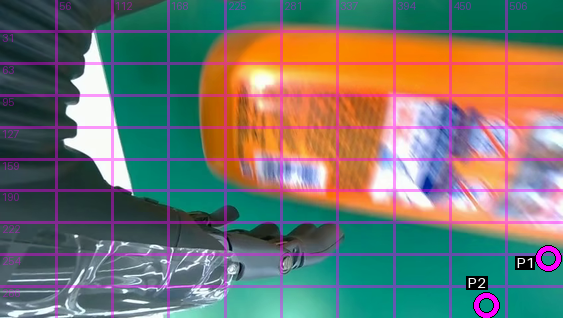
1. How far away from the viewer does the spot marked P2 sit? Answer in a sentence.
The camera is 21 centimeters from the spot marked P2.
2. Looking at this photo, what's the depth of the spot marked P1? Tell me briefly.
Close to 19 centimeters.
